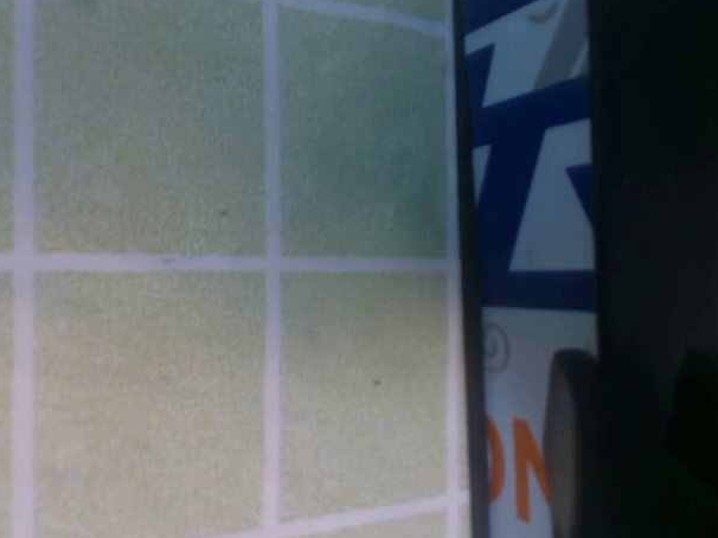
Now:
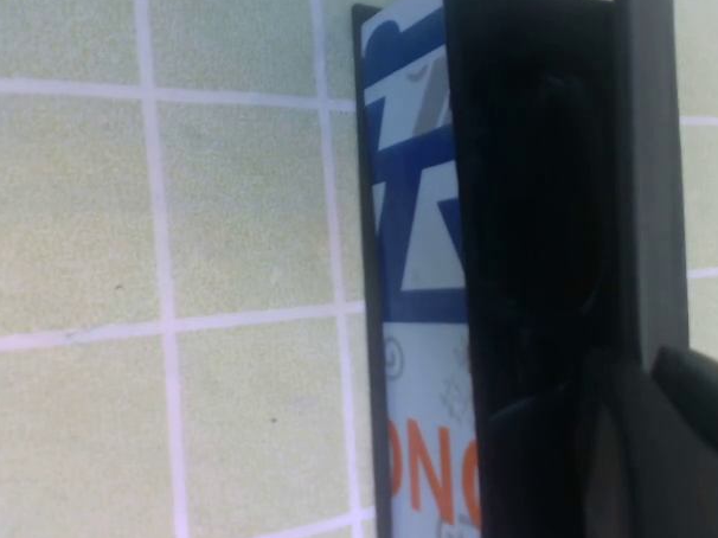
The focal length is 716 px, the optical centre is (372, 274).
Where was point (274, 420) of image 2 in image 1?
[377, 382]
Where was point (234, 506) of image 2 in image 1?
[328, 475]
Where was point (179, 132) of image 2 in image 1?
[300, 43]
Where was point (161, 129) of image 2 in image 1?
[281, 38]
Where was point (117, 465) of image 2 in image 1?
[208, 415]
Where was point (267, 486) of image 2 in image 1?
[364, 455]
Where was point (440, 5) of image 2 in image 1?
out of view
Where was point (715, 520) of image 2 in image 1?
on the gripper
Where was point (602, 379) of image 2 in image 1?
on the gripper
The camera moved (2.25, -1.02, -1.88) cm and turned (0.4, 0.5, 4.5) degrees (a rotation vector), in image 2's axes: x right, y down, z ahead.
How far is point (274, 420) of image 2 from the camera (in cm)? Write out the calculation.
In image 1: (377, 382)
Lens distortion: small
With the camera's turn undone = (377, 382) rotated by (-0.4, -0.5, -4.5) degrees = (379, 387)
Shift in x = 379 - 274 = 105 px
Pixels from centre = 379 - 372 = 7 px
Depth = (focal length · move right - pixels from centre · move ahead) / shift = (716 · 2.25 - 7 · (-1.88)) / 105 = (1611 - (-13.16)) / 105 = 1624.16 / 105 = 15.5 cm
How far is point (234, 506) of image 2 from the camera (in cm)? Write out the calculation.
In image 1: (328, 475)
Lens distortion: small
With the camera's turn undone = (328, 475) rotated by (-0.4, -0.5, -4.5) degrees = (338, 484)
Shift in x = 338 - 234 = 104 px
Pixels from centre = 338 - 372 = -34 px
Depth = (focal length · move right - pixels from centre · move ahead) / shift = (716 · 2.25 - (-34) · (-1.88)) / 104 = (1611 - 63.92) / 104 = 1547.08 / 104 = 14.9 cm
